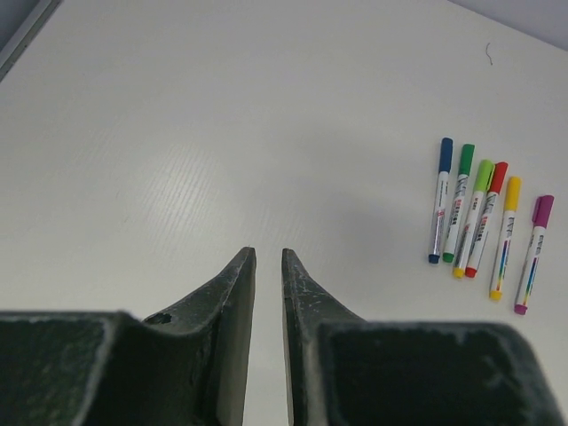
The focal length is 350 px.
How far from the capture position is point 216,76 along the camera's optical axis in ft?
1.23

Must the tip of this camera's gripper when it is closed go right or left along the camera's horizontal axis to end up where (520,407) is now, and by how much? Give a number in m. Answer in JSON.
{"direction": "right", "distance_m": 0.019}

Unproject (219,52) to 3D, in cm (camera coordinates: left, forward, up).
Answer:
(7.0, 38.3, 18.0)

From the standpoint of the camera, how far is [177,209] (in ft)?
1.08

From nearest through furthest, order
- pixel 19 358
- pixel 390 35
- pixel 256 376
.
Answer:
pixel 19 358, pixel 256 376, pixel 390 35

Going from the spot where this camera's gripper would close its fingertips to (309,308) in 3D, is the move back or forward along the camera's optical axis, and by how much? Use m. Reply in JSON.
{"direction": "back", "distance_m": 0.066}

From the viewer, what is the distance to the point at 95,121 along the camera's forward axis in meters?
0.34

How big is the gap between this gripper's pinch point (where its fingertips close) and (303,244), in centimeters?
19.0

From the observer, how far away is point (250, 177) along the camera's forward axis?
1.144ft

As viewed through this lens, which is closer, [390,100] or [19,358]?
[19,358]

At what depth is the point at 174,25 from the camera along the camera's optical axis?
1.262 ft

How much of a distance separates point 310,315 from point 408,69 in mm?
416

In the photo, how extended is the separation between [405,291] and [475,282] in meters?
0.08

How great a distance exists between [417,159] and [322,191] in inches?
4.62

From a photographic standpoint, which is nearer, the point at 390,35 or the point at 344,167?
the point at 344,167

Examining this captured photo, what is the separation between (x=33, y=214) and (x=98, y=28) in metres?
0.21

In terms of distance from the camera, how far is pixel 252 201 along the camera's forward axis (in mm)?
342

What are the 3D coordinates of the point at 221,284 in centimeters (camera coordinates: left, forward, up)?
(1.8, 10.0, -2.0)

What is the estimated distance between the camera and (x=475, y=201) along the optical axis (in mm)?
370

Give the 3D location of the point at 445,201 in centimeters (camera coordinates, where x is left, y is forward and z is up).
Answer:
(-17.2, 36.7, 1.4)

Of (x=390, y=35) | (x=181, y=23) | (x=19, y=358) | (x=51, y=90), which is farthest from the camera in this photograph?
(x=390, y=35)

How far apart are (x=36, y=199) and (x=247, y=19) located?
0.966 feet

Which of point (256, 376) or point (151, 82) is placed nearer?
point (256, 376)

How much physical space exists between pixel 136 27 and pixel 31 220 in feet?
0.76

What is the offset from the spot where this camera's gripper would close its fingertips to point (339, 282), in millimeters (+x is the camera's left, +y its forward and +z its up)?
(-53, 183, -46)

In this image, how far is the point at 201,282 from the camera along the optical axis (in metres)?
0.32

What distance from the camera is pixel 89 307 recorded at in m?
0.30
